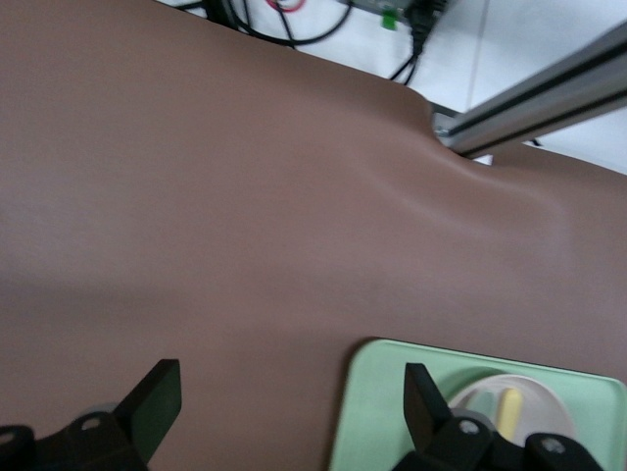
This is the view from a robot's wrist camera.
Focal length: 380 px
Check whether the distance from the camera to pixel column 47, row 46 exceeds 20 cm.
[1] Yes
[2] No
1

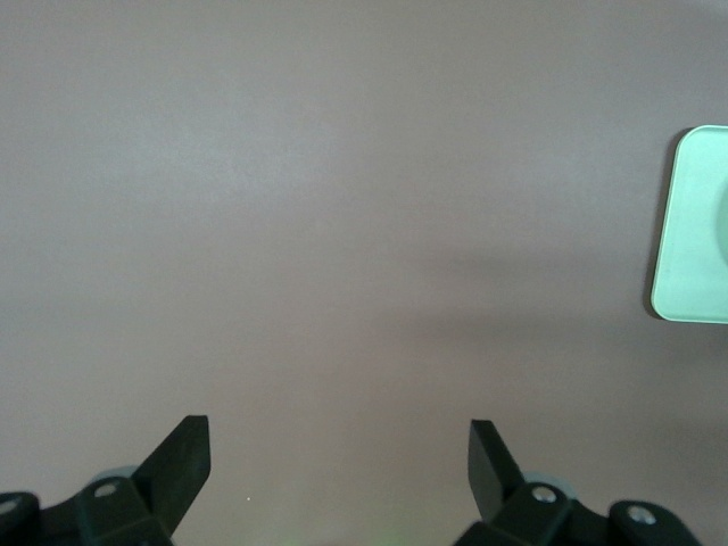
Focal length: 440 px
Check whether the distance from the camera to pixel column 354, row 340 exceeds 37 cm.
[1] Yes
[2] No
1

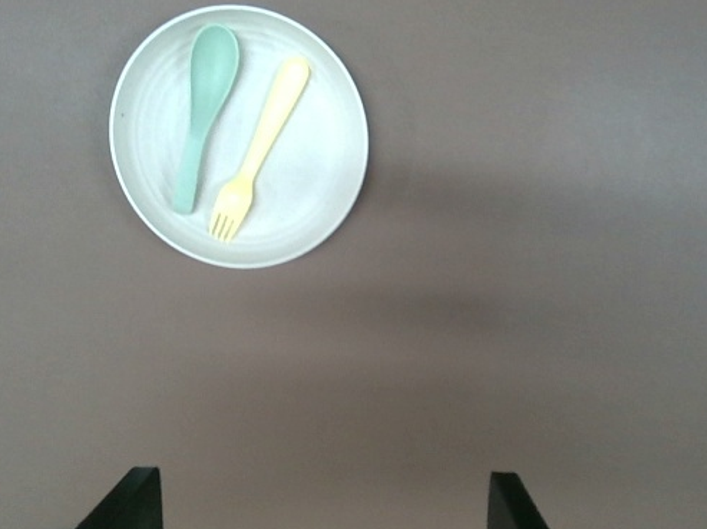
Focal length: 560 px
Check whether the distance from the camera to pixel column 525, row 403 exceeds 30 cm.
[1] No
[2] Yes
2

